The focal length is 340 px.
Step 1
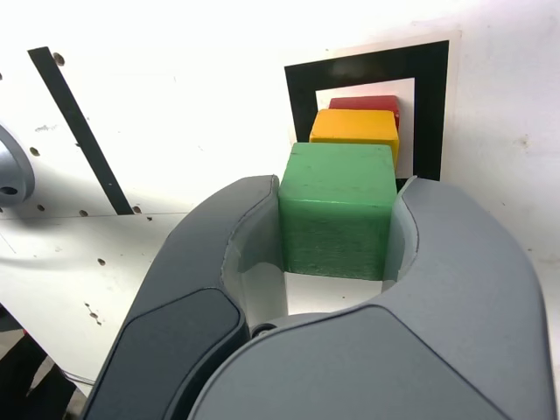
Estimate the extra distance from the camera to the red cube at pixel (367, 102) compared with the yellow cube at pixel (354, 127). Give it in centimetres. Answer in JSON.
{"result_cm": 4.9}

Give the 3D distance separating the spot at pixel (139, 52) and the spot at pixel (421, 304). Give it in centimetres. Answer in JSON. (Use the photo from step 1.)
{"result_cm": 24.7}

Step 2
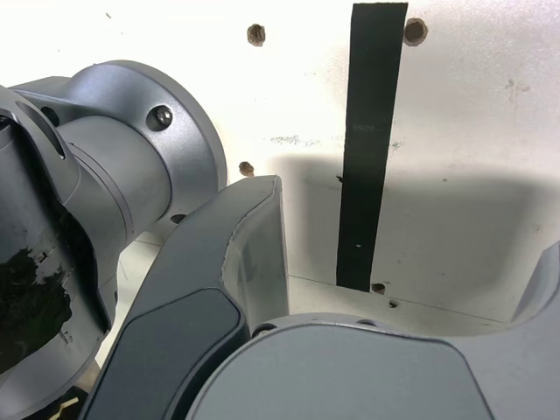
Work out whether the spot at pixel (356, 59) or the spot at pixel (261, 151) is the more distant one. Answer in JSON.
{"result": "spot at pixel (261, 151)"}

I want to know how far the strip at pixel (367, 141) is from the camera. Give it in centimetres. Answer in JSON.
{"result_cm": 15.6}

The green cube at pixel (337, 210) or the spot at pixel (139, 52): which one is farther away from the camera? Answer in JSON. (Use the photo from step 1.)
{"result": "spot at pixel (139, 52)"}

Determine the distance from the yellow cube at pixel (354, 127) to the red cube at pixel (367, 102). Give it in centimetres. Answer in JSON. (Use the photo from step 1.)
{"result_cm": 6.0}

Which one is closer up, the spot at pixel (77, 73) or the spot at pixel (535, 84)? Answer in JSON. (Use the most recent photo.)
{"result": "spot at pixel (535, 84)"}

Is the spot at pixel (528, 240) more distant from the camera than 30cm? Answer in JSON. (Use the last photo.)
{"result": false}

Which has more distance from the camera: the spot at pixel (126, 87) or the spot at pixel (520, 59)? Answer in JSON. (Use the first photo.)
{"result": "spot at pixel (126, 87)"}

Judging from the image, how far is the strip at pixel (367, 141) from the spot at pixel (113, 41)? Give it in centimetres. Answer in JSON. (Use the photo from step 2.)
{"result_cm": 13.7}

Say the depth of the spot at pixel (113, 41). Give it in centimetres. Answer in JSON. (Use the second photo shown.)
{"result_cm": 17.2}

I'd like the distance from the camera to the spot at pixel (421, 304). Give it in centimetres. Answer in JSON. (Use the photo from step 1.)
{"result_cm": 6.2}

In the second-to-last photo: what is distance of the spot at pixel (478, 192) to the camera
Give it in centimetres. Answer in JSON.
{"result_cm": 24.0}

